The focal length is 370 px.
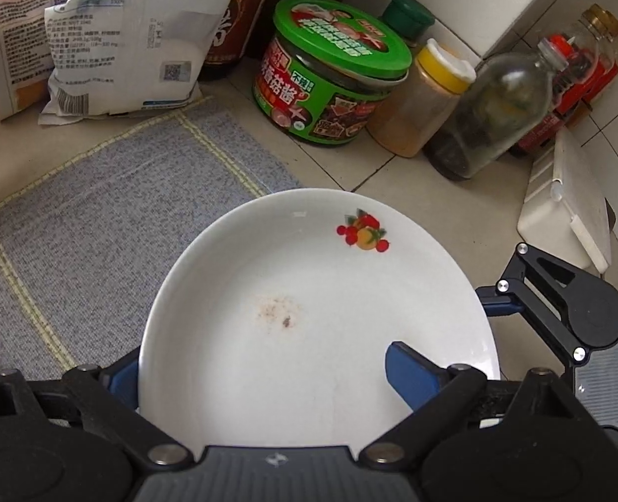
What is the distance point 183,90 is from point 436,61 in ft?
0.592

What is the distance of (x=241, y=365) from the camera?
14.9 cm

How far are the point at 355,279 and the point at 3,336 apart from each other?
0.177m

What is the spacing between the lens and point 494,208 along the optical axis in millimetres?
347

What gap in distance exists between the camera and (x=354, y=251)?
0.611ft

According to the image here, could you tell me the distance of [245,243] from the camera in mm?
154

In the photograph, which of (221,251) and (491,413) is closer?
(491,413)

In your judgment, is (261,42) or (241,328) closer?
(241,328)

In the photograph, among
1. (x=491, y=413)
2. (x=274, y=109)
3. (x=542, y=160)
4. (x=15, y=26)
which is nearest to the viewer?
(x=491, y=413)

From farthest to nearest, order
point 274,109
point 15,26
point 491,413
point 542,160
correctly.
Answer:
1. point 542,160
2. point 274,109
3. point 15,26
4. point 491,413

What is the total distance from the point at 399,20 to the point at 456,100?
78mm

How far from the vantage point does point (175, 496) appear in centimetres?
4.5

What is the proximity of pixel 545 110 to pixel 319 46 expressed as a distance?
0.197m

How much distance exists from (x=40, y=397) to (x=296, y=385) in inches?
4.20

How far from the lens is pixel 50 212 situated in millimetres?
160

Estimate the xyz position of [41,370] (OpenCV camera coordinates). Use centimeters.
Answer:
(-11.9, 5.4, 12.8)

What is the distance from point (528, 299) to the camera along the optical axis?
17.8 cm

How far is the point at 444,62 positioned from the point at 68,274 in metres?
0.277

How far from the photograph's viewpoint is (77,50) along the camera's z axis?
14.9 centimetres

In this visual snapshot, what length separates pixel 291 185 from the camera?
23.6cm

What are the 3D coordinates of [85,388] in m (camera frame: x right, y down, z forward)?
(-0.055, 0.034, 0.075)

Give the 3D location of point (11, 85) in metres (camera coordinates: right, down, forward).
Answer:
(-0.175, -0.102, 0.151)

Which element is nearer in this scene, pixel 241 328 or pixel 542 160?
pixel 241 328
